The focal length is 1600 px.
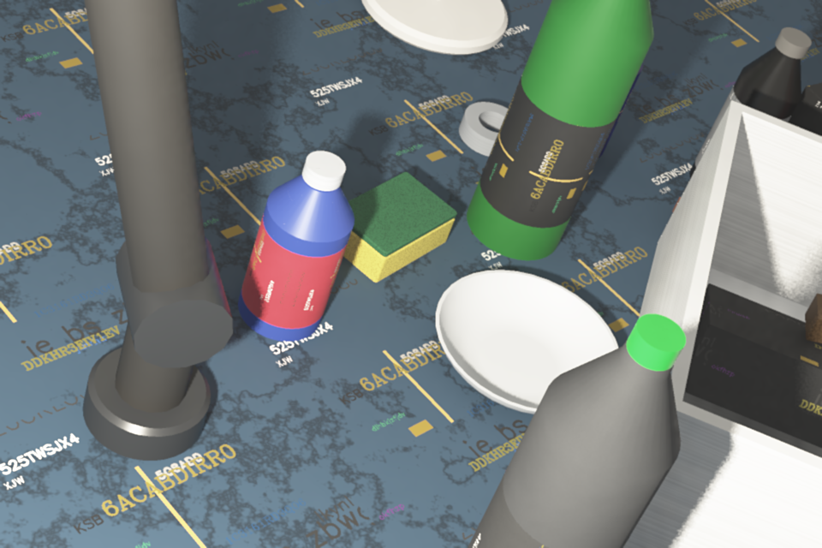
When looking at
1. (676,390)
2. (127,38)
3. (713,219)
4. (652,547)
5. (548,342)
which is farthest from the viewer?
(548,342)

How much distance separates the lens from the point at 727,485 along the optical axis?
110.7 centimetres

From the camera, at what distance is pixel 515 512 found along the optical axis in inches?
38.84

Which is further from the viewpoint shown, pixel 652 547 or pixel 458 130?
pixel 458 130

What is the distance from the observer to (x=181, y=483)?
44.62 inches

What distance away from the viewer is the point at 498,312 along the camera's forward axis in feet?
4.414

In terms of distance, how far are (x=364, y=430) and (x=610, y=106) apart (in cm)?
33.8

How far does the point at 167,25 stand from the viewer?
0.896 metres

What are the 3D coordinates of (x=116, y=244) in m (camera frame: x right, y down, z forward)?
(-0.238, -0.024, 1.289)

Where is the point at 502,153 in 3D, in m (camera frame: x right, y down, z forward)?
(0.078, -0.103, 1.368)

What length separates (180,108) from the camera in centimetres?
94.3

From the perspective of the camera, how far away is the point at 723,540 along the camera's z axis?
114.0 centimetres

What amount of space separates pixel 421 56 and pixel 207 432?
0.567 m

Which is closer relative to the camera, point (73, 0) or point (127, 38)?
point (127, 38)

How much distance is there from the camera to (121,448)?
1127mm

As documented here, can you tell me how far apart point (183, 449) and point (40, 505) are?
111 millimetres

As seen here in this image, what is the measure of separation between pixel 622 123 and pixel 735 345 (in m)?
0.398

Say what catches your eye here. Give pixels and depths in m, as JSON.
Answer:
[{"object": "sponge", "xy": [396, 226], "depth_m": 1.345}, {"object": "bottle", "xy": [298, 252], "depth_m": 1.198}]
